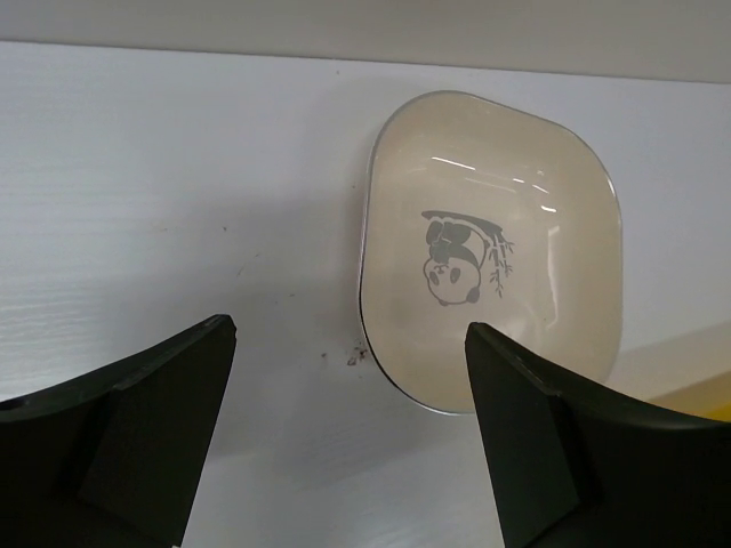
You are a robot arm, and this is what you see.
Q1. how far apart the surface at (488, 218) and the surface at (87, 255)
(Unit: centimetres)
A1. 19.0

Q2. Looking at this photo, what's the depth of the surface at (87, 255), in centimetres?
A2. 17.2

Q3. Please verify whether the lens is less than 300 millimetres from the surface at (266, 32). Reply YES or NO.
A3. YES

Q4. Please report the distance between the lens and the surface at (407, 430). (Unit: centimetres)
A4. 21.3

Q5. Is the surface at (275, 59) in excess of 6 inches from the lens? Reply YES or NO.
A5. YES

